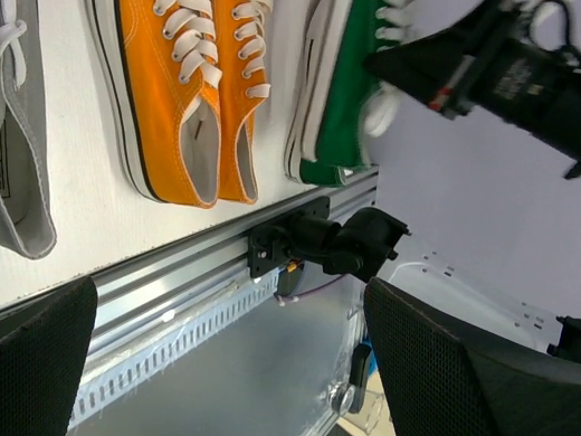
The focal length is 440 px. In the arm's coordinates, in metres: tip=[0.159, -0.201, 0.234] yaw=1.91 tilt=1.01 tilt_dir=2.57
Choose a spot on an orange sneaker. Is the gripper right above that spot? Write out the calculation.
Orange sneaker: at (150, 8)
Spot straight below the gripper: (10, 210)
Error right in the picture ≈ 0.128 m
Error up in the picture ≈ 0.117 m
Picture right, in the arm's axes = (cos(yaw), sin(yaw)) = (cos(1.91), sin(1.91)) = (-0.333, 0.943)
Picture up, in the arm's axes = (-sin(yaw), cos(yaw)) = (-0.943, -0.333)
Move = error right × picture right + error up × picture up = 0.128 × (-0.333, 0.943) + 0.117 × (-0.943, -0.333) = (-0.153, 0.082) m
New position = tip + move = (0.159, -0.201) + (-0.153, 0.082) = (0.006, -0.119) m
Distance to move = √((-0.153)² + 0.082²) = 0.174 m
Lined up (within 0.02 m)? 0.174 ≥ 0.02, so no
